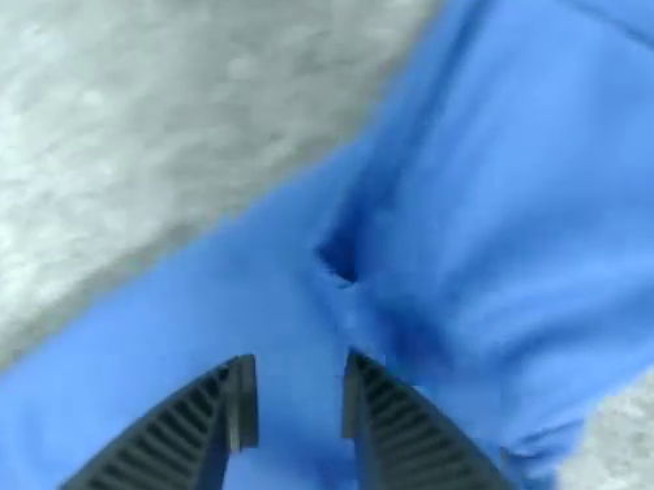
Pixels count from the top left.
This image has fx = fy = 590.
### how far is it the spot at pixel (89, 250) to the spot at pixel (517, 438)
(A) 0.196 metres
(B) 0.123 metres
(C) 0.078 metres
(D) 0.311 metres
(B) 0.123 metres

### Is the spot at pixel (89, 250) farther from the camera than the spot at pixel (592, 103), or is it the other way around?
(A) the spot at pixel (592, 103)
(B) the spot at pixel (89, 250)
(B) the spot at pixel (89, 250)

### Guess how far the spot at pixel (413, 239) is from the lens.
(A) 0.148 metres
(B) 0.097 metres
(A) 0.148 metres

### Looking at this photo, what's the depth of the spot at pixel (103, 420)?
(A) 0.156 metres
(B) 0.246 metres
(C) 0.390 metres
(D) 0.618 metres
(A) 0.156 metres

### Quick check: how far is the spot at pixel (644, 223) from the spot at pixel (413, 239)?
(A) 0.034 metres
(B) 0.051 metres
(B) 0.051 metres

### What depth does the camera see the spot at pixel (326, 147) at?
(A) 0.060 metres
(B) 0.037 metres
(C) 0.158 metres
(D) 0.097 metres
(C) 0.158 metres

